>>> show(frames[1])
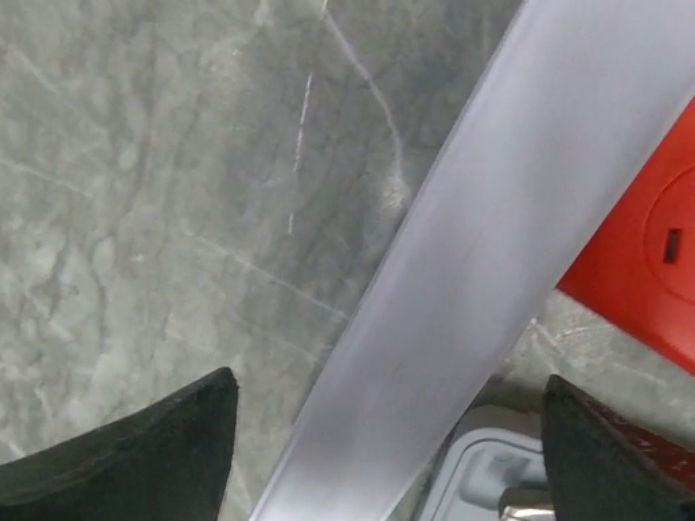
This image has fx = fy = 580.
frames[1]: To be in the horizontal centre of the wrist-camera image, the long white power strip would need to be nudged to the left.
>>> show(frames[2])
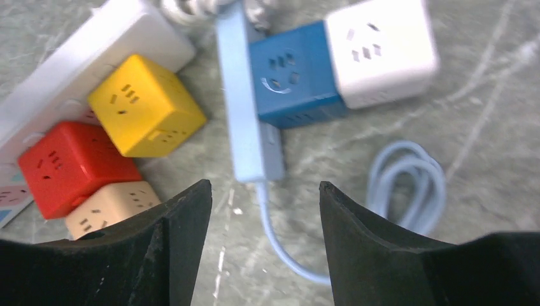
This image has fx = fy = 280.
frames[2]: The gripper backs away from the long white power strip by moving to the right.
